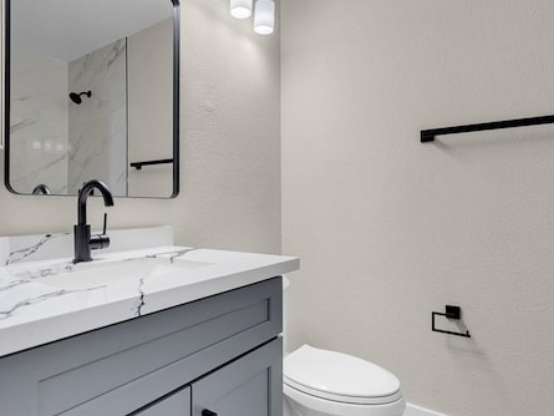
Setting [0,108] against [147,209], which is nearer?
[0,108]

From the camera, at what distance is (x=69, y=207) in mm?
1189

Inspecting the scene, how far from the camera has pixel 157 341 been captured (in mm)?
721

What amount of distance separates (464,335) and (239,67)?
161cm

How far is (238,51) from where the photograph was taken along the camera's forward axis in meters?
1.88

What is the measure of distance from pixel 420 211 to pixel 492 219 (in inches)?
11.2

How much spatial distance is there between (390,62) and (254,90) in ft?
2.23

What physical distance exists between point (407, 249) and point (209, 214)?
0.94 m

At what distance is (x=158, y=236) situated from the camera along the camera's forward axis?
1433 mm

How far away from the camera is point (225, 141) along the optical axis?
1.80 meters

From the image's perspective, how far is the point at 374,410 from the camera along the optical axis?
49.7 inches

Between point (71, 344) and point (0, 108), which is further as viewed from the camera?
point (0, 108)

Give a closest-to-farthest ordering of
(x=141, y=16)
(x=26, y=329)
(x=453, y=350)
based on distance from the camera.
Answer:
(x=26, y=329) < (x=141, y=16) < (x=453, y=350)

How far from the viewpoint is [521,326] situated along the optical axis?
5.22 feet

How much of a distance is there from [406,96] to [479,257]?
790mm

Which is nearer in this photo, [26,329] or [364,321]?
[26,329]

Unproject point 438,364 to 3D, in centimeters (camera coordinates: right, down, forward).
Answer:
(72, 70, 176)

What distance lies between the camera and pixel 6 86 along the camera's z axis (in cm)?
104

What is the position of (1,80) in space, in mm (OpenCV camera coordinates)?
(-777, -360, 1023)

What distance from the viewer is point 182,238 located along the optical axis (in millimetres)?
1575

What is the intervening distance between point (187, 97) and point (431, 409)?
176 cm

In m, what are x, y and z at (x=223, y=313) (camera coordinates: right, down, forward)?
(-0.13, 0.25, 0.88)

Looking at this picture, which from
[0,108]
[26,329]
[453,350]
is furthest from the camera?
[453,350]
